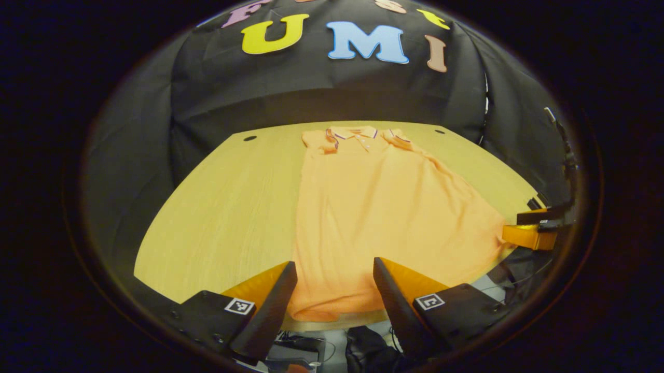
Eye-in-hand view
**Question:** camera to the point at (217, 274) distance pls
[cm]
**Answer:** 15.5 centimetres

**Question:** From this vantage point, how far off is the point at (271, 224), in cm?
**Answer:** 23.5 centimetres

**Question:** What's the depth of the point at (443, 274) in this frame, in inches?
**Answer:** 5.8 inches

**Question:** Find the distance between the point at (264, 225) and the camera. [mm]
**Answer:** 233 millimetres

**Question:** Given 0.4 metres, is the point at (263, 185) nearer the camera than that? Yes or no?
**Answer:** yes

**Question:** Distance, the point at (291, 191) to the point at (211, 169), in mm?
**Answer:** 297 millimetres

